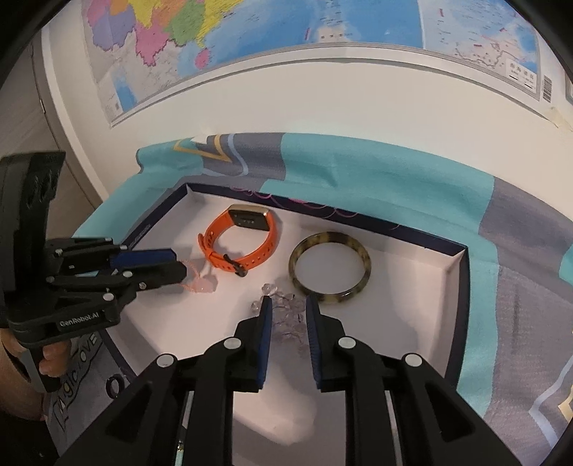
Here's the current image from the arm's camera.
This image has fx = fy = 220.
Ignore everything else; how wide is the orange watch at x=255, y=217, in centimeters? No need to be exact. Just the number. 7
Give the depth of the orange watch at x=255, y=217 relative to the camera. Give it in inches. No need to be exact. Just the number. 8
